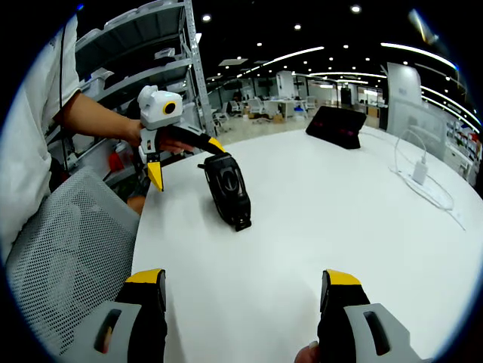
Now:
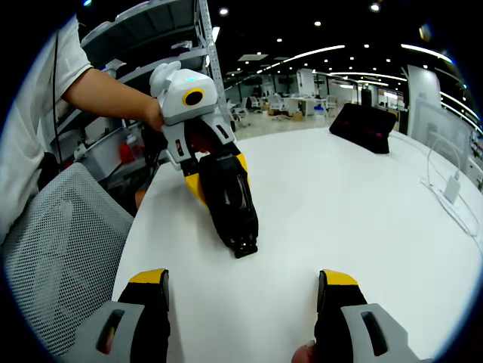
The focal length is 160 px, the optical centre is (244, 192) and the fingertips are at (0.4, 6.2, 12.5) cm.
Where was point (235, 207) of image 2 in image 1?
[235, 192]
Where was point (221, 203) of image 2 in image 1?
[224, 191]
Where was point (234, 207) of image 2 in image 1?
[234, 193]
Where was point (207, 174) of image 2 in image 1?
[212, 171]
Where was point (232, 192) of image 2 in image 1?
[233, 181]
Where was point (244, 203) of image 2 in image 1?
[241, 189]
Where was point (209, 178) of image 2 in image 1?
[214, 174]
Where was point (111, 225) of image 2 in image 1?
[119, 224]
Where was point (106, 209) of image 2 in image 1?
[115, 209]
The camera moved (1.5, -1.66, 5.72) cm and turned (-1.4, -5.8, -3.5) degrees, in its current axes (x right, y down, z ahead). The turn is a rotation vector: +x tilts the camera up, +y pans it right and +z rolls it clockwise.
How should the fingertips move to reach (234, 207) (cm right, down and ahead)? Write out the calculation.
Match in image 1: (234, 193)
Lens distortion: small
With the camera's turn undone = (234, 193) rotated by (1.4, 5.8, 3.5) degrees = (250, 189)
Parallax in y = 189 - 207 = -18 px
Pixels from centre = 189 - 192 = -3 px
Depth = (focal length * move down - pixels from centre * move ahead) / parallax = (160 * (-1.66) - (-3) * 5.72) / (-18) = (-265.6 - (-17.16)) / (-18) = -248.44 / (-18) = 13.8 cm
Right of the camera = (x - centre x) * depth / focal length = (234 - 244) * 13.8 / 160 = -0.9 cm
Down from the camera = (y - centre y) * depth / focal length = (207 - 192) * 13.8 / 160 = 1.3 cm
From the fingertips = (right, down, depth) - fingertips = (-0.9, 1.3, 13.8) - (0.4, 6.2, 12.5) = (-1.3, -4.9, 1.3) cm
Between the fingers? no
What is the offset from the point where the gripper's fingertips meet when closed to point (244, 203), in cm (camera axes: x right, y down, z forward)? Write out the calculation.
Match in image 1: (241, 189)
Lens distortion: too large to triangulate
Depth by eye ~ 14.8 cm
Right of the camera = (x - centre x) * depth / focal length = (244 - 244) * 14.8 / 160 = 0.0 cm
Down from the camera = (y - centre y) * depth / focal length = (203 - 192) * 14.8 / 160 = 1.0 cm
From the fingertips = (right, down, depth) - fingertips = (0.0, 1.0, 14.8) - (0.4, 6.2, 12.5) = (-0.4, -5.2, 2.3) cm
Between the fingers? no
